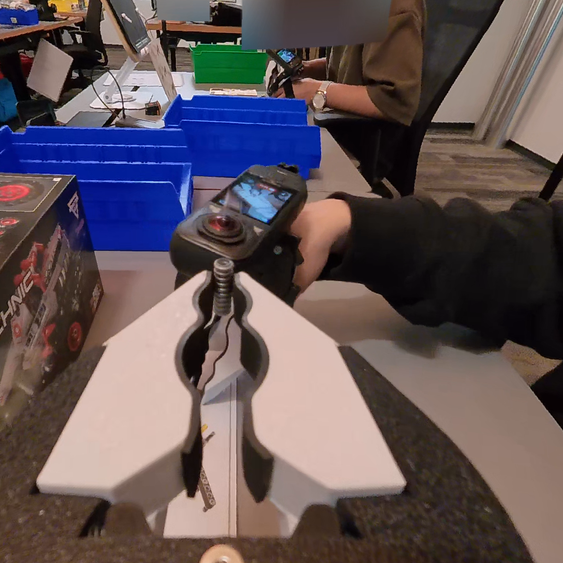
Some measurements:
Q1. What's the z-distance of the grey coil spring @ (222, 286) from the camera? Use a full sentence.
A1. In camera coordinates, the grey coil spring @ (222, 286) has a depth of 13.8 centimeters.

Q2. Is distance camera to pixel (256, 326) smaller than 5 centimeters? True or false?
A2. false

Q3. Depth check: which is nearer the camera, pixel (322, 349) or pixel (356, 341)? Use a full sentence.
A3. Checking pixel (322, 349) against pixel (356, 341), the one with less depth is pixel (322, 349).

